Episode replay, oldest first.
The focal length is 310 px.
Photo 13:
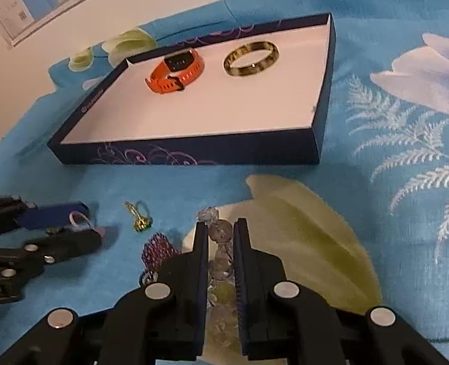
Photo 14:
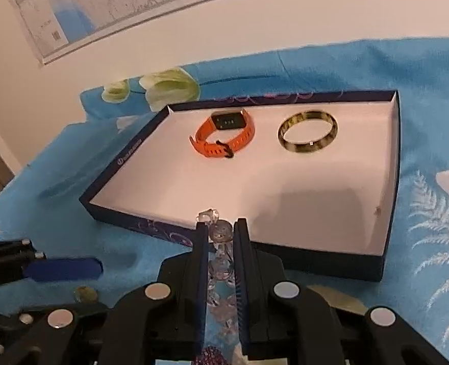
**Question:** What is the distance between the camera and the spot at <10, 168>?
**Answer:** 48.2 inches

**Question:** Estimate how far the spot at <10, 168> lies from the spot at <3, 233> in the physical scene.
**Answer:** 42.9 inches

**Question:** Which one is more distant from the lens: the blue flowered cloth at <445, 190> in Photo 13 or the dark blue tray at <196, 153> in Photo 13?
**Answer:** the dark blue tray

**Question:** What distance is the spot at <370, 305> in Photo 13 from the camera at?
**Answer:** 5.0 inches

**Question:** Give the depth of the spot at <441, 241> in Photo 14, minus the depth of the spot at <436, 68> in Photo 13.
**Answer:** -1.3 inches

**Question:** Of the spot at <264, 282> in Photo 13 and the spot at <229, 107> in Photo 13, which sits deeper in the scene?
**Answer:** the spot at <229, 107> in Photo 13

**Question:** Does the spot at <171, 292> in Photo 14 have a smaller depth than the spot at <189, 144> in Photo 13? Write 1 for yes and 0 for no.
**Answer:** 1

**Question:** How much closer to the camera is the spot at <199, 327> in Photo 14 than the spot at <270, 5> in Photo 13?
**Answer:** 11.6 inches

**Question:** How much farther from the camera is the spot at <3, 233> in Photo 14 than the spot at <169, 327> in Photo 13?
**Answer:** 12.0 inches

